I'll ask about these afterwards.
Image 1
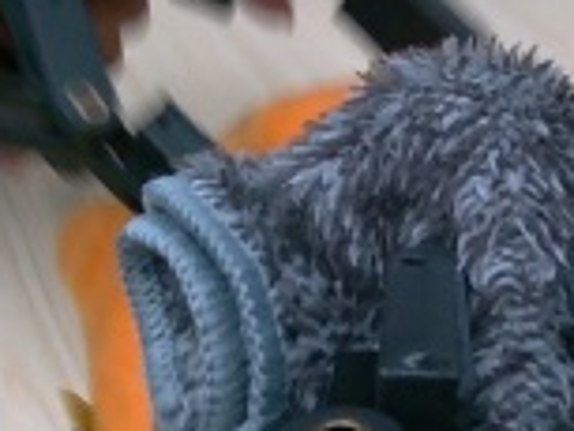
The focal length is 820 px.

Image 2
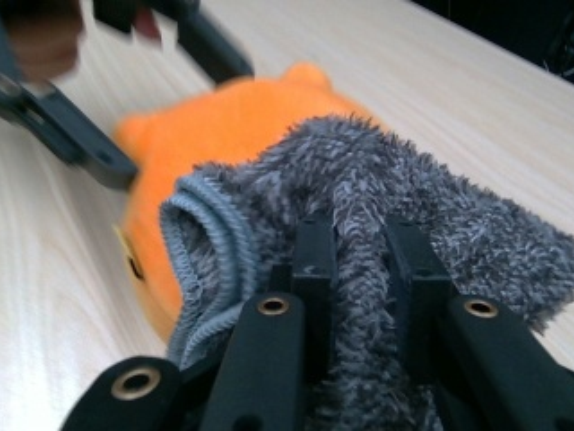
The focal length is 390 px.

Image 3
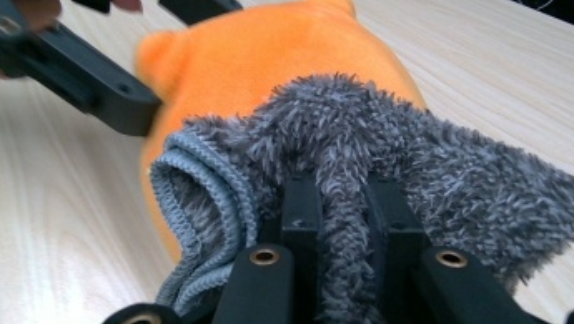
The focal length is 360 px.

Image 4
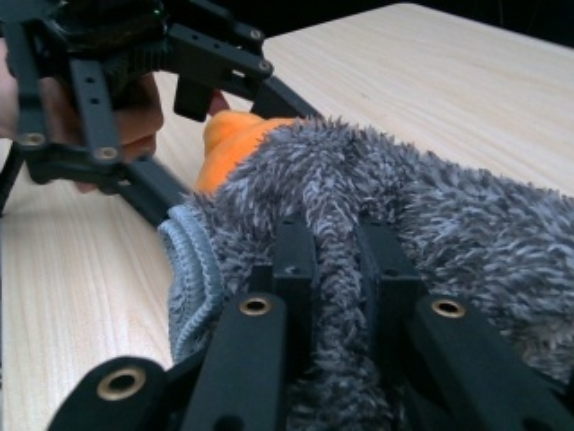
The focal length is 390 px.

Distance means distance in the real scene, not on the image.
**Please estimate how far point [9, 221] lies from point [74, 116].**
18.0 centimeters.

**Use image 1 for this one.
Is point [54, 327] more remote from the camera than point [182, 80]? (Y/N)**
N.

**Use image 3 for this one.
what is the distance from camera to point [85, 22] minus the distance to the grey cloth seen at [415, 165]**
26.4 centimeters.

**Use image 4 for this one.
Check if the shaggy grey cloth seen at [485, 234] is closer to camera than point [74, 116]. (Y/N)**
Y.

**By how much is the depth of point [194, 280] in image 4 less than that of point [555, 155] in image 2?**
22.4 centimeters.

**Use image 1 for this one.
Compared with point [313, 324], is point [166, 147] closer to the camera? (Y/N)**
N.

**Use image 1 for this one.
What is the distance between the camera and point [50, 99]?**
14.6 centimeters.

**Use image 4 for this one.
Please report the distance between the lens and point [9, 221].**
30.2 centimeters.

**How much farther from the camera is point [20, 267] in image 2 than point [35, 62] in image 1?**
5.8 centimeters.

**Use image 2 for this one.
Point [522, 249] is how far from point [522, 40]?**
165.5 centimeters.

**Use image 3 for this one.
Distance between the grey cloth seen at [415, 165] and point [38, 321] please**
17.3 centimeters.

